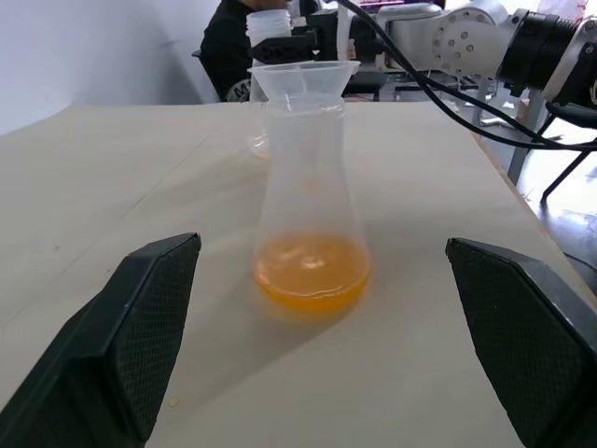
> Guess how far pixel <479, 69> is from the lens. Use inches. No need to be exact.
12 inches.
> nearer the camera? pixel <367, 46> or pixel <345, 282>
Pixel <345, 282>.
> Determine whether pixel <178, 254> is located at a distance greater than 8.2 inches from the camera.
Nope.
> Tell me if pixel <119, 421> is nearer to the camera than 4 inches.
Yep.
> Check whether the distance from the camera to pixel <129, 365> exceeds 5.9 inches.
Nope.
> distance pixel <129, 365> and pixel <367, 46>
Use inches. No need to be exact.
13 inches.
